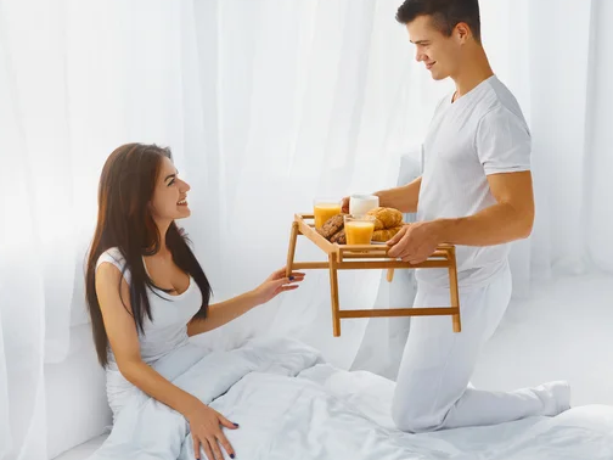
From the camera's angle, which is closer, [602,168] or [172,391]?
[172,391]

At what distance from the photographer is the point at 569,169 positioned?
4417 mm

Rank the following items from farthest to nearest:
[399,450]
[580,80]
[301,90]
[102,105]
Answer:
[580,80] → [301,90] → [102,105] → [399,450]

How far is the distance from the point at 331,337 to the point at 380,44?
1112 mm

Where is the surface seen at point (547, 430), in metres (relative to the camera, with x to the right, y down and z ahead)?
(0.60, 0.50, 2.10)

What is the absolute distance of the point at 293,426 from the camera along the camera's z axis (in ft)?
6.28

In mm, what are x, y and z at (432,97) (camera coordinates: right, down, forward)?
(559, -586, 3747)

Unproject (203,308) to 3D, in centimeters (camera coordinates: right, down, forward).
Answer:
(-28, 22, 231)

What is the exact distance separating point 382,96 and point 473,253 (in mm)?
1181

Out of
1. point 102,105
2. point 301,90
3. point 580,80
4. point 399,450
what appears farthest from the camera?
point 580,80

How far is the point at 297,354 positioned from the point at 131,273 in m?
0.62

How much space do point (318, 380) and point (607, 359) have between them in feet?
4.50

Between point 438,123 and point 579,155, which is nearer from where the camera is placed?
point 438,123

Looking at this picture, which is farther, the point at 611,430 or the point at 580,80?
the point at 580,80

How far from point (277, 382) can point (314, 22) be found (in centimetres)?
123

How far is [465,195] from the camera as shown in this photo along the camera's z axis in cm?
210

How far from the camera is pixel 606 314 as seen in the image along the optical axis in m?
3.76

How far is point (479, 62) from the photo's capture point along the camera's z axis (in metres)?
2.08

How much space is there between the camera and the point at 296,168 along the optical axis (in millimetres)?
2718

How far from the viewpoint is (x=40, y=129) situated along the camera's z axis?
6.51 ft

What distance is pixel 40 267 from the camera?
1951mm

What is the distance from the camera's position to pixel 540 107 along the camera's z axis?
4425 mm

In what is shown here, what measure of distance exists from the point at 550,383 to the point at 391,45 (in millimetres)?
1446
